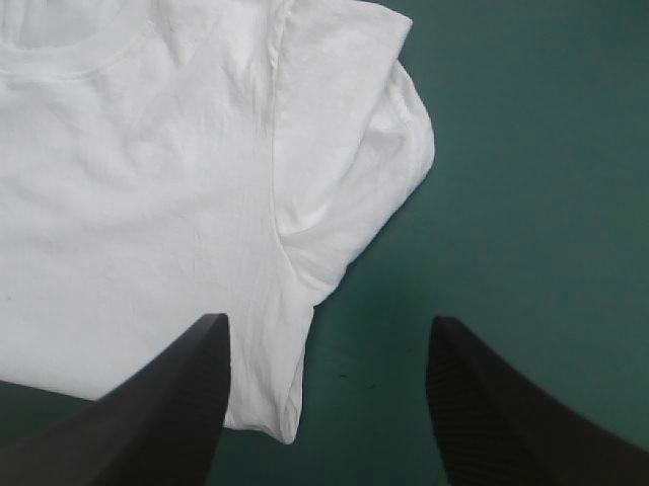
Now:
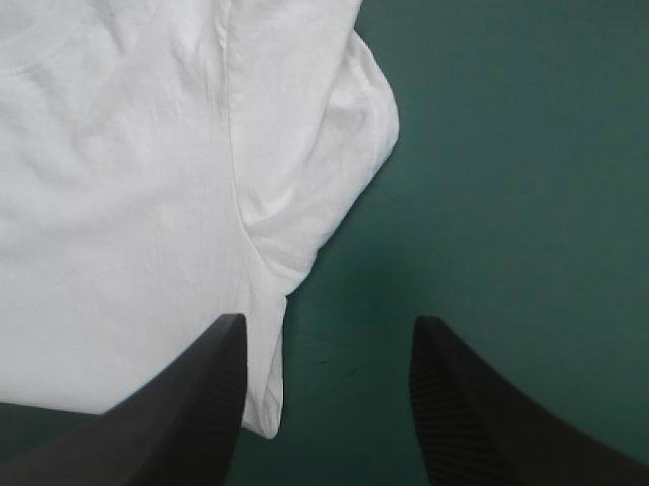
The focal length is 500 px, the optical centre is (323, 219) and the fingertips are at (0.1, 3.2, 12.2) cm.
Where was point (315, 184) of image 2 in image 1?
[350, 202]
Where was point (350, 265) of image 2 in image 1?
[377, 283]
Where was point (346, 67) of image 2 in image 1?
[387, 93]
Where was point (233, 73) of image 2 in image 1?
[281, 92]
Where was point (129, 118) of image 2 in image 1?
[178, 127]
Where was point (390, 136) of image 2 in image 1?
[425, 161]
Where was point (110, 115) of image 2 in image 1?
[160, 123]
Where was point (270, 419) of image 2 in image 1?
[289, 425]
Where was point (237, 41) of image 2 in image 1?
[287, 62]
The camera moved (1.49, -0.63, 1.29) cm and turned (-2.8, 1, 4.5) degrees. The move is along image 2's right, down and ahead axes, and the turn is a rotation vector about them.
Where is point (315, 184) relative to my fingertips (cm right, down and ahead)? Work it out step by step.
Same point in image 1: (350, 202)
Lens distortion: small
Without the rotation = (350, 202) rotated by (2.8, -1, -4.5) degrees = (339, 176)
Shift in x = 339 - 315 = 24 px
Pixels from centre = 339 - 323 = 16 px
Depth = (focal length * move right - pixels from centre * move ahead) / shift = (500 * 1.49 - 16 * 1.29) / 24 = (745 - 20.64) / 24 = 724.36 / 24 = 30.2 cm
Right of the camera = (x - centre x) * depth / focal length = (315 - 323) * 30.2 / 500 = -0.5 cm
Down from the camera = (y - centre y) * depth / focal length = (184 - 219) * 30.2 / 500 = -2.1 cm
From the fingertips = (right, down, depth) - fingertips = (-0.5, -2.1, 30.2) - (0.1, 3.2, 12.2) = (-0.6, -5.3, 18.0) cm
Between the fingers? no
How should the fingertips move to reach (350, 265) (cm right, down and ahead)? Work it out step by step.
Same point in image 1: (377, 283)
Lens distortion: small
Without the rotation = (377, 283) rotated by (2.8, -1, -4.5) degrees = (372, 254)
Shift in x = 372 - 350 = 22 px
Pixels from centre = 372 - 323 = 49 px
Depth = (focal length * move right - pixels from centre * move ahead) / shift = (500 * 1.49 - 49 * 1.29) / 22 = (745 - 63.21) / 22 = 681.79 / 22 = 31.0 cm
Right of the camera = (x - centre x) * depth / focal length = (350 - 323) * 31.0 / 500 = 1.7 cm
Down from the camera = (y - centre y) * depth / focal length = (265 - 219) * 31.0 / 500 = 2.9 cm
From the fingertips = (right, down, depth) - fingertips = (1.7, 2.9, 31.0) - (0.1, 3.2, 12.2) = (1.6, -0.3, 18.8) cm
Between the fingers? no
